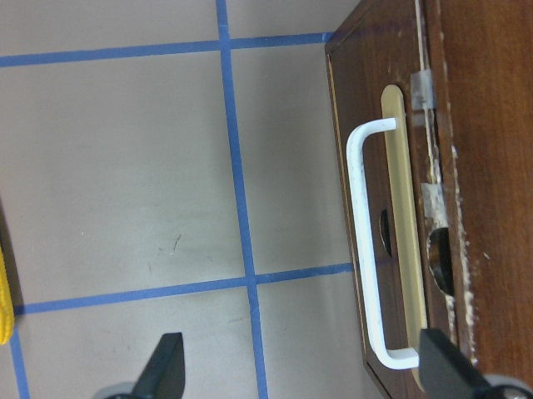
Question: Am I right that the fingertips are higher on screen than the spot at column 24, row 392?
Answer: Yes.

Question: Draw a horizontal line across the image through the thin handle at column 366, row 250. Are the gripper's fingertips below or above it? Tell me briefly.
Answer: The gripper's fingertips appear below the thin handle at column 366, row 250 in the image.

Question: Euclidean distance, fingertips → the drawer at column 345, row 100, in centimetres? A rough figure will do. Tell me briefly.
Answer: Roughly 25 cm.

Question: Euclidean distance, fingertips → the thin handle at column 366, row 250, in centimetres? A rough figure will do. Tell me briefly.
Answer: Roughly 12 cm.

